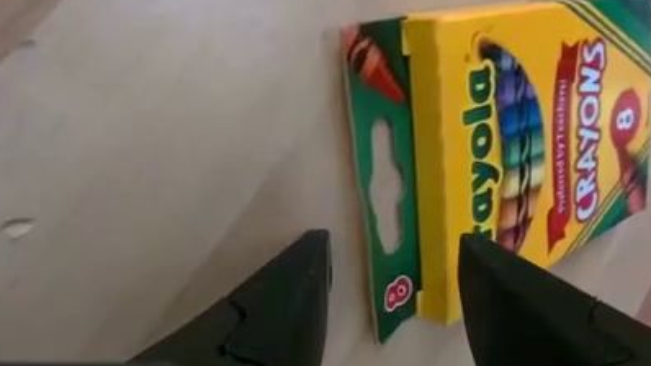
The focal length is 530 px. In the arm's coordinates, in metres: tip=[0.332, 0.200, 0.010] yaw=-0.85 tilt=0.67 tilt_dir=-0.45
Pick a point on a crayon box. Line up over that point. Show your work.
Crayon box: pixel (540, 144)
Where the gripper would land: (383, 260)
Error right in the image ~ 0.042 m
Error up in the image ~ 0.023 m
Image right, in the arm's axes = (cos(yaw), sin(yaw)) = (cos(-0.85), sin(-0.85)) = (0.660, -0.751)
Image up, in the arm's axes = (-sin(yaw), cos(yaw)) = (0.751, 0.660)
Move = error right * image right + error up * image up = 0.042 * (0.660, -0.751) + 0.023 * (0.751, 0.660) = (0.045, -0.016) m
Target = tip + move = (0.332, 0.200) + (0.045, -0.016) = (0.377, 0.184) m
Length of the move = sqrt(0.045**2 + (-0.016)**2) = 0.048 m
Lined up before the move (within 0.02 m)? 0.048 >= 0.02, so no
